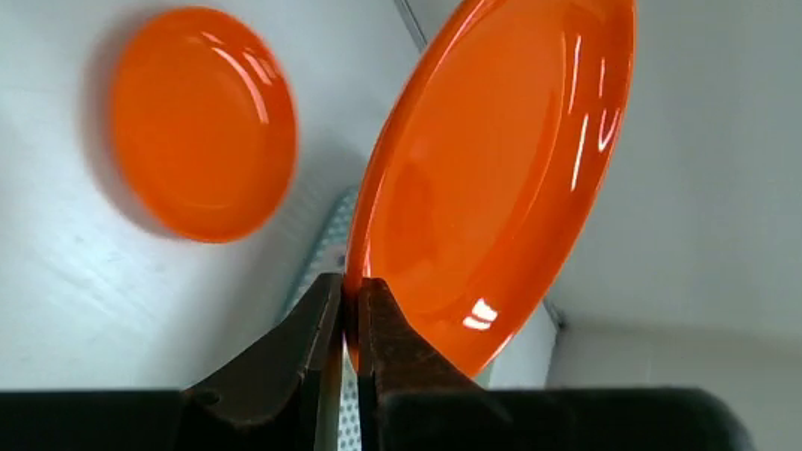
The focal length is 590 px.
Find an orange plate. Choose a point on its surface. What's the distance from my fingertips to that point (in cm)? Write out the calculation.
Where the fingertips would meet: pixel (351, 287), depth: about 14.9 cm
Orange plate: pixel (202, 109), depth: about 36.6 cm
Forward = object depth - fingertip depth = 36.6 - 14.9 = 21.7 cm
Right of the fingertips: about -10.2 cm
Down from the fingertips: about -8.7 cm
Distance = sqrt(forward^2 + right^2 + down^2) = sqrt(21.7^2 + (-10.2)^2 + (-8.7)^2) = 25.5 cm
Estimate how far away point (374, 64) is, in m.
0.520
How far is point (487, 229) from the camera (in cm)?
19.8
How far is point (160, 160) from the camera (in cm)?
34.4
